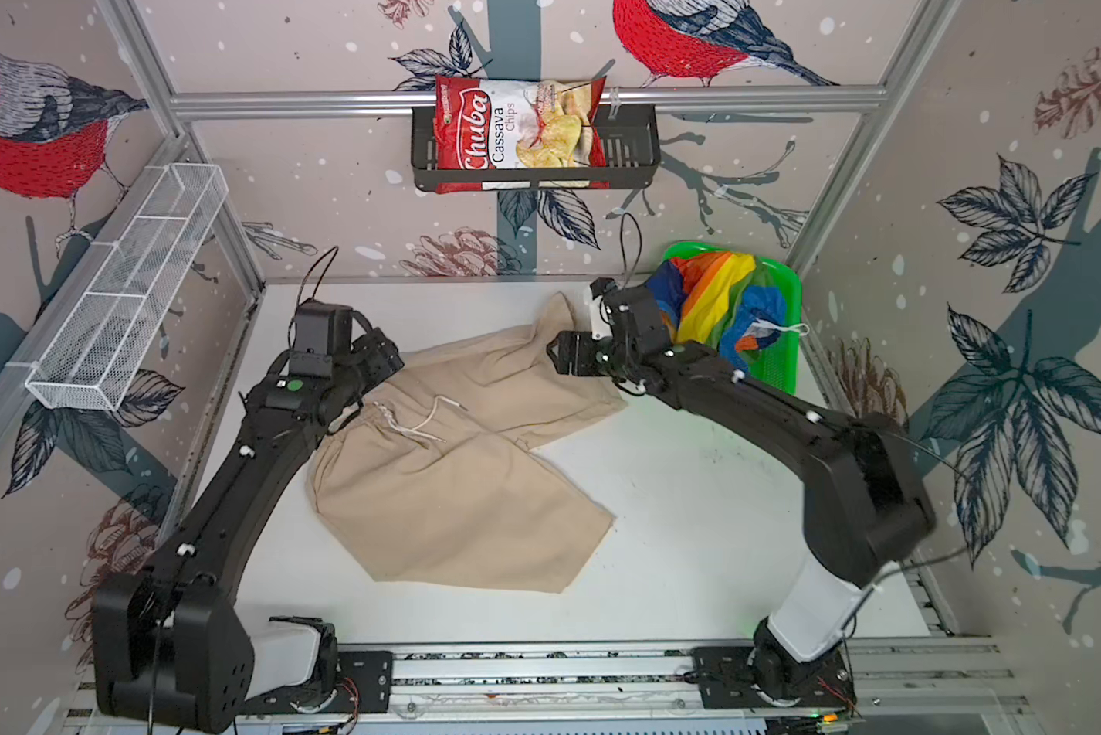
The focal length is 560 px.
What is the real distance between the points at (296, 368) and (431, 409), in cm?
37.1
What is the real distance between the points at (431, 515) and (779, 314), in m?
0.73
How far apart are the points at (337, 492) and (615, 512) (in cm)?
45.5
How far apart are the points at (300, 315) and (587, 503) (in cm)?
54.3
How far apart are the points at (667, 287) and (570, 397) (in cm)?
28.7
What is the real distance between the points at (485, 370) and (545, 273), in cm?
31.5
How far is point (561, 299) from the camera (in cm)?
110.6
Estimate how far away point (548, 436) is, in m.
0.99
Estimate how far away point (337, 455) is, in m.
0.94
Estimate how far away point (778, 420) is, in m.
0.54
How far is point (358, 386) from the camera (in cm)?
71.4
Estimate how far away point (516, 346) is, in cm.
111.4
